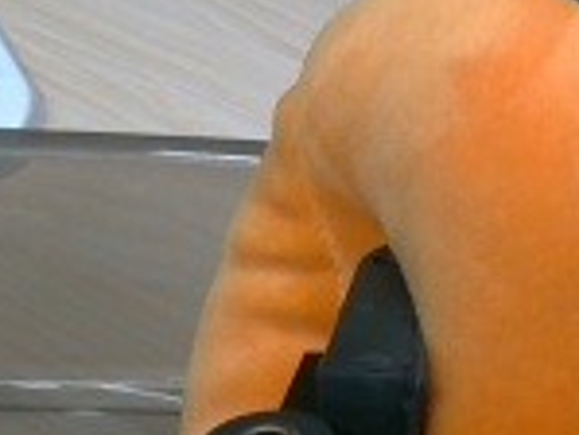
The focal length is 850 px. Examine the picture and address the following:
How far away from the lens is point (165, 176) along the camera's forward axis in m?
0.263

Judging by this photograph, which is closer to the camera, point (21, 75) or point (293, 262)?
point (293, 262)

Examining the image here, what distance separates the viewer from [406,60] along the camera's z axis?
85mm

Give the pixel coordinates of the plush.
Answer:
[577,308]

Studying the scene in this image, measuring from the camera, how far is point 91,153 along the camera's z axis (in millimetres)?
260

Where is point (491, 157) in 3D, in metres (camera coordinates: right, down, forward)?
(0.018, -0.005, 0.074)

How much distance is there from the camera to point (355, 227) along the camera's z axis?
99 millimetres

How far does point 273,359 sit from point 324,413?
1.39 inches

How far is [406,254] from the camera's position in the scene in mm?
82

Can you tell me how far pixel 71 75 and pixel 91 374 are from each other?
0.564 ft

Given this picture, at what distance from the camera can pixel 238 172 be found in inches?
9.93

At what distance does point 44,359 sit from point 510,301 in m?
0.325

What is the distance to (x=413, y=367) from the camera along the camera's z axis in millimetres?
74

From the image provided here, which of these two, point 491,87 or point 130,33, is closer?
point 491,87

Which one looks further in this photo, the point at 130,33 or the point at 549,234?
the point at 130,33

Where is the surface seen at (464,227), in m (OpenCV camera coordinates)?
(0.016, 0.001, 0.075)

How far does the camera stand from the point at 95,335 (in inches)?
14.67

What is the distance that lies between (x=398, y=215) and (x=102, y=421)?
0.291 meters
